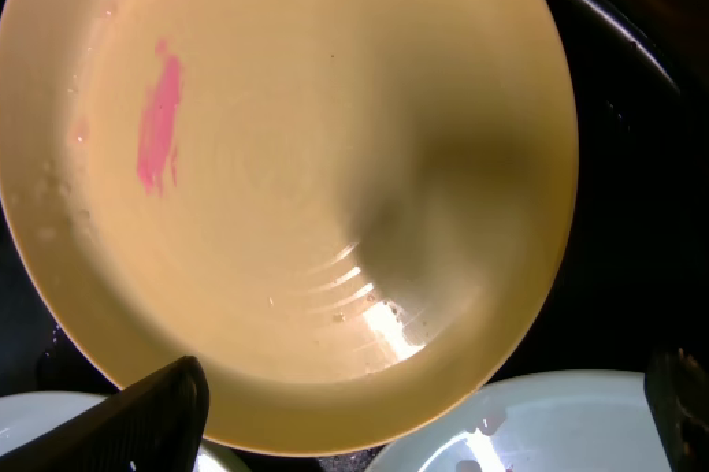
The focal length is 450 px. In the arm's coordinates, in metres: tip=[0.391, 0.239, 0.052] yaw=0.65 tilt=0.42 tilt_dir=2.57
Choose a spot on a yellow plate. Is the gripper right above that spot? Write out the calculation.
Yellow plate: at (285, 144)
Spot straight below the gripper: (435, 328)
Error right in the image ≈ -0.051 m
Error up in the image ≈ 0.059 m
Image right, in the arm's axes = (cos(yaw), sin(yaw)) = (cos(0.65), sin(0.65)) = (0.796, 0.605)
Image up, in the arm's axes = (-sin(yaw), cos(yaw)) = (-0.605, 0.796)
Move = error right × image right + error up × image up = -0.051 × (0.796, 0.605) + 0.059 × (-0.605, 0.796) = (-0.076, 0.016) m
Target = tip + move = (0.391, 0.239) + (-0.076, 0.016) = (0.315, 0.255) m
Distance to move = √((-0.076)² + 0.016²) = 0.078 m
Lined up (within 0.02 m)? 0.078 ≥ 0.02, so no
